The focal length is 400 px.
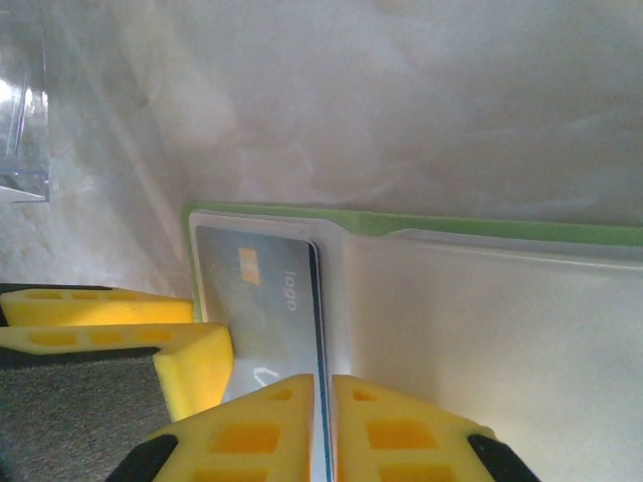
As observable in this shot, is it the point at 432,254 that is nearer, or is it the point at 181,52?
the point at 432,254

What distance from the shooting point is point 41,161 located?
0.225 metres

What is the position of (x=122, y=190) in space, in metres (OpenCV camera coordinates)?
(-0.088, -0.024, 0.173)

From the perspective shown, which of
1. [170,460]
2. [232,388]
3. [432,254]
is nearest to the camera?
[170,460]

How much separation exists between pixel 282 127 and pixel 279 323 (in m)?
0.055

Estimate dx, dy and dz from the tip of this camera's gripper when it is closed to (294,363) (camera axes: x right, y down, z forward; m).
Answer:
(-0.008, -0.001, 0.022)

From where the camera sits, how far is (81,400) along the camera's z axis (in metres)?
0.086

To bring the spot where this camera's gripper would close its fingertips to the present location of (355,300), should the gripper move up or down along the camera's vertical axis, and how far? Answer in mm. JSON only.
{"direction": "up", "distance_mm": 22}

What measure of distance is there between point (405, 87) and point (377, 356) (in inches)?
2.43

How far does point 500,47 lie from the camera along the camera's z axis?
0.218 feet

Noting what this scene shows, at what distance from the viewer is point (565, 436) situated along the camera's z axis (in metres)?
0.072

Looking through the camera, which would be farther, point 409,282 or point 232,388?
point 232,388

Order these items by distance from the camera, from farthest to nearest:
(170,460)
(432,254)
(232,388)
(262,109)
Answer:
(232,388)
(262,109)
(432,254)
(170,460)

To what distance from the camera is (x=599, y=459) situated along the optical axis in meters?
0.069

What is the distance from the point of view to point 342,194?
0.315 feet

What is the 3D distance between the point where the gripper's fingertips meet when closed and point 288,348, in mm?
25

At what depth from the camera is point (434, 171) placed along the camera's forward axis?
0.261ft

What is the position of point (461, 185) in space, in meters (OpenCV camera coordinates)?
(0.027, -0.012, 0.077)

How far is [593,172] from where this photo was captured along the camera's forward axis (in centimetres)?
6.3

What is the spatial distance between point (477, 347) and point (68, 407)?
0.287ft

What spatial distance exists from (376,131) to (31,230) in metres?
0.296

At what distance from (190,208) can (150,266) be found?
4.9 centimetres

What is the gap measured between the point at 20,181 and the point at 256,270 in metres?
0.196

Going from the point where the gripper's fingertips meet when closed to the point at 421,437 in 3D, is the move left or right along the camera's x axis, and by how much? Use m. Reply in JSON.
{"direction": "right", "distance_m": 0.017}

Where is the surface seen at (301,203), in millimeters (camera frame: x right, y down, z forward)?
(-5, -11, 105)

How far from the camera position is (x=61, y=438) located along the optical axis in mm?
84

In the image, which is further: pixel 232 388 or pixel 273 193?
pixel 232 388
